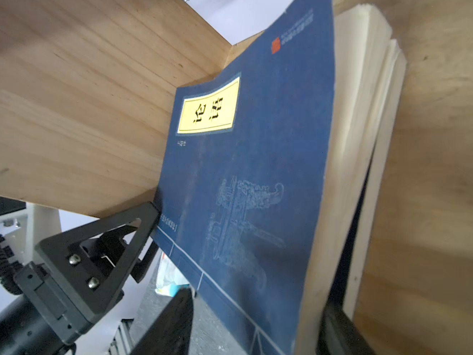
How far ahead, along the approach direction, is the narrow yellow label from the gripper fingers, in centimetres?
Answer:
In the gripper's forward direction, the gap from the tips to the narrow yellow label measures 10 centimetres.
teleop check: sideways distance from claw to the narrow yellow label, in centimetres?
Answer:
The off-center distance of the narrow yellow label from the gripper centerline is 3 centimetres left.
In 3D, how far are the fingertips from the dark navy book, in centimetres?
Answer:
The distance from the fingertips to the dark navy book is 4 centimetres.
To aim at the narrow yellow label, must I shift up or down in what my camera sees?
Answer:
As shown by the wrist cam, the gripper reaches the narrow yellow label in aim by moving up.
